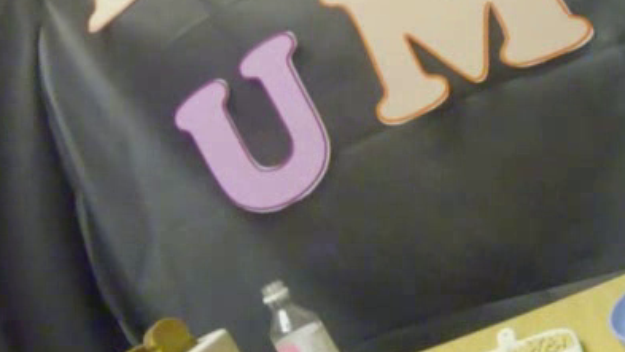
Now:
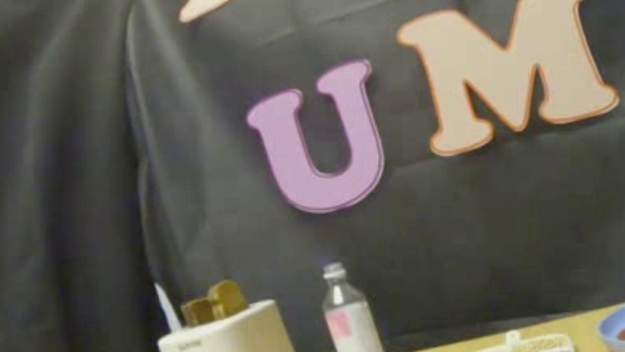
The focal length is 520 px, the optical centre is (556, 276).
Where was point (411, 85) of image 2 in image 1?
[344, 50]
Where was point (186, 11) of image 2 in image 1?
[95, 21]
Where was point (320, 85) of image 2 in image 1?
[244, 69]
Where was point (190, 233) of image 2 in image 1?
[138, 260]
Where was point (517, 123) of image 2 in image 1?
[476, 73]
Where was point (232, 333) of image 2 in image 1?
out of view
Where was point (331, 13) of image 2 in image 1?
out of view
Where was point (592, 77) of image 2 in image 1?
[557, 8]
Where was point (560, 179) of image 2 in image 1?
[539, 130]
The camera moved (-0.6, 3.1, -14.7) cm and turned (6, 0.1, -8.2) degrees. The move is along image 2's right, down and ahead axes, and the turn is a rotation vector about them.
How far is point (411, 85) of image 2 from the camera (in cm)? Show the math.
In image 1: (344, 50)
Lens distortion: too large to triangulate
Depth ≈ 91.5 cm
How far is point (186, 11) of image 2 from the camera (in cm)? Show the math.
In image 1: (95, 21)
Lens distortion: too large to triangulate
Depth ≈ 84.9 cm
